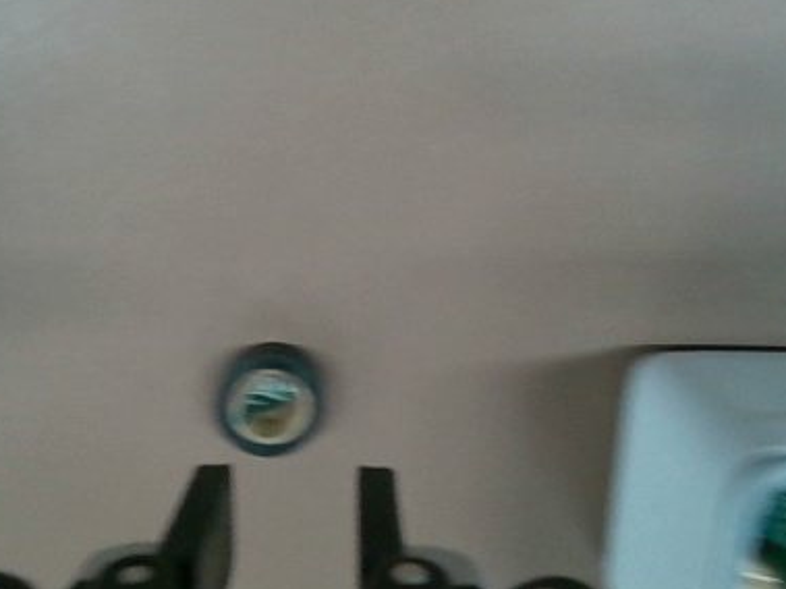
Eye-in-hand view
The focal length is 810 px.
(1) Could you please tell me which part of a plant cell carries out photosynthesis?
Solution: The chloroplast
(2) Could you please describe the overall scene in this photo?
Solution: The photo shows a greyish-beige surface with a small round object that has a dark teal rim and a shiny centre with green and gold tones. Black gripper parts are visible along the bottom edge, and part of a white, rounded-corner object enters from the right. The image is somewhat blurry.
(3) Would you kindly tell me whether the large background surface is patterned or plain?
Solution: Plain, with no clear pattern
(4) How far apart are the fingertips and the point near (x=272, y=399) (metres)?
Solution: 0.218
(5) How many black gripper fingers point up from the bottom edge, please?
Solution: There are two black gripper fingers pointing up.
